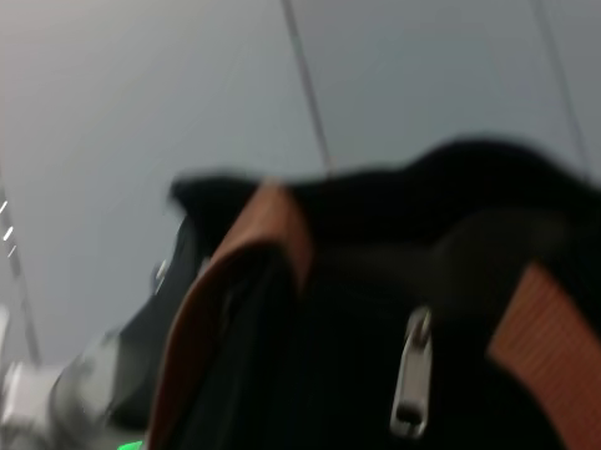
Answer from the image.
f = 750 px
### How far is it from the spot at pixel (8,223) over to the spot at pixel (57,8) (centimeters)?
approx. 25 centimetres

### How far back from the lens is the spot at pixel (8,223) (centimeters)?
approx. 81 centimetres

### Taking 50 centimetres as the threshold, is the spot at pixel (191,30) beyond it from the camera?
yes

### Please verify whether the lens is less than 200 centimetres from the spot at pixel (388,148).
yes

### How far from the camera would you say the spot at pixel (243,13) is (centimeters)?
approx. 96 centimetres

### I need to know if the spot at pixel (57,8) is closer than 200 centimetres to the camera.
yes

